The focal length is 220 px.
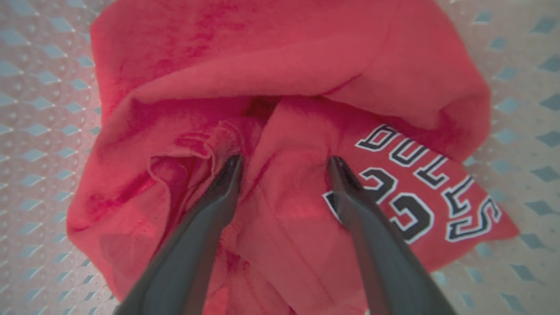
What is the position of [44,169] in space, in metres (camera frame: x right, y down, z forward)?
(-0.108, 0.008, 0.093)

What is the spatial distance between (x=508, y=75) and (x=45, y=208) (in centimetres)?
21.9

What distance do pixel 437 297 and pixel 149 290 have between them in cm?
7.1

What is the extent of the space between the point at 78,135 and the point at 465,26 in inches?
7.49

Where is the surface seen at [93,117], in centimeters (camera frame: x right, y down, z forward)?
(-10.0, -1.8, 11.2)

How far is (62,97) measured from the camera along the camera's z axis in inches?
3.66

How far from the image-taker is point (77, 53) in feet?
0.307

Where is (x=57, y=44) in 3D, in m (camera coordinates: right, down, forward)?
(-0.094, -0.045, 0.084)

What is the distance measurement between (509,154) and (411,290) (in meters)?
0.088

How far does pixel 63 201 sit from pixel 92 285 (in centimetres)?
6.2

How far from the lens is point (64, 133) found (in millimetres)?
98

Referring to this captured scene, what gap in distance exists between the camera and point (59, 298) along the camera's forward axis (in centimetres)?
10.7

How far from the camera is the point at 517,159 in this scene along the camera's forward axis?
9.0 cm

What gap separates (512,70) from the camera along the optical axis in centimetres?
8.4

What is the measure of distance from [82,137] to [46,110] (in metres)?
0.022

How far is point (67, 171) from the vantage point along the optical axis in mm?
104

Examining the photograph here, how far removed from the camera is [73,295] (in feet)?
0.376

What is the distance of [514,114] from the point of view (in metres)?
0.089
